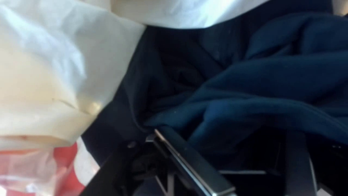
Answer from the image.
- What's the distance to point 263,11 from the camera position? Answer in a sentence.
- The depth is 4.8 inches.
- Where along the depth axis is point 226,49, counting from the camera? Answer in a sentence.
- I'd estimate 5.0 inches.
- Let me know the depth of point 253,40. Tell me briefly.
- Roughly 4.7 inches from the viewpoint.
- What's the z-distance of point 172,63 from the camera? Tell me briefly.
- About 5.3 inches from the camera.
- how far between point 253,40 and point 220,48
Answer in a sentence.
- That's roughly 0.8 inches.
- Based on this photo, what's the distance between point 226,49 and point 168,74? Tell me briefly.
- Straight line: 1.6 inches.
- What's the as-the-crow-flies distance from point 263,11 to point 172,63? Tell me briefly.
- Roughly 2.5 inches.
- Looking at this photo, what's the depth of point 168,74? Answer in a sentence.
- I'd say 5.3 inches.
